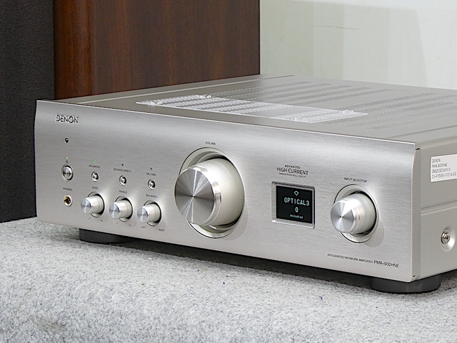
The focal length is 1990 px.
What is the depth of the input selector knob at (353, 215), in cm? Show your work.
Endpoints: (330, 213), (375, 213)
Actual size ≈ 3.6 cm
Size in pixels = 375 − 330 = 45 px
Depth = focal length × actual size / size in pixels = 1990 × 3.6 / 45 = 159.2 cm
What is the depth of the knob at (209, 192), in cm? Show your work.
Endpoints: (174, 192), (244, 193)
Actual size ≈ 5.9 cm
Size in pixels = √((244 − 174)² + (193 − 192)²) = 70 px
Depth = focal length × actual size / size in pixels = 1990 × 5.9 / 70 = 167.7 cm
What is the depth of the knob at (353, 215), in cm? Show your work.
Endpoints: (330, 213), (375, 213)
Actual size ≈ 3.6 cm
Size in pixels = 375 − 330 = 45 px
Depth = focal length × actual size / size in pixels = 1990 × 3.6 / 45 = 159.2 cm
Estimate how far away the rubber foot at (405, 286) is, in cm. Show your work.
Endpoints: (371, 286), (440, 283)
Actual size ≈ 5.7 cm
Size in pixels = √((440 − 371)² + (286 − 283)²) = 69 px
Depth = focal length × actual size / size in pixels = 1990 × 5.7 / 69 = 164.4 cm
